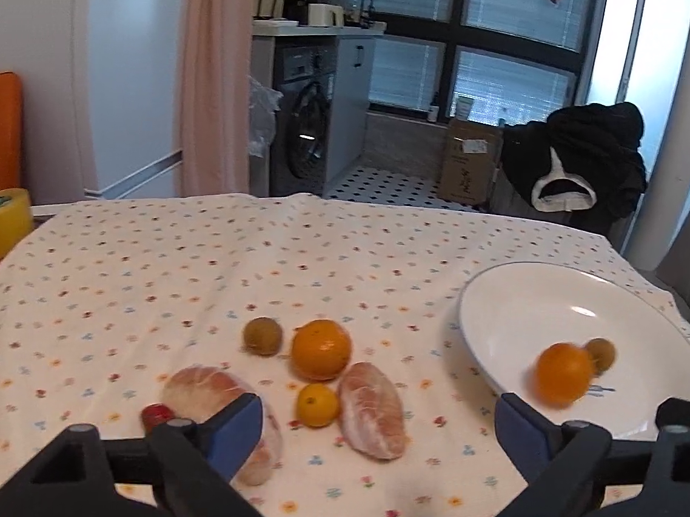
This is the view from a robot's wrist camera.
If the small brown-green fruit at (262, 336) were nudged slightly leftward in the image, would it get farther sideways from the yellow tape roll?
No.
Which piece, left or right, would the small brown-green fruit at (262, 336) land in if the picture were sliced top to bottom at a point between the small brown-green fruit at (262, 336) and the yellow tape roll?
Right.
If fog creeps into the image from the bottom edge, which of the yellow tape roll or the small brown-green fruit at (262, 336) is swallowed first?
The small brown-green fruit.
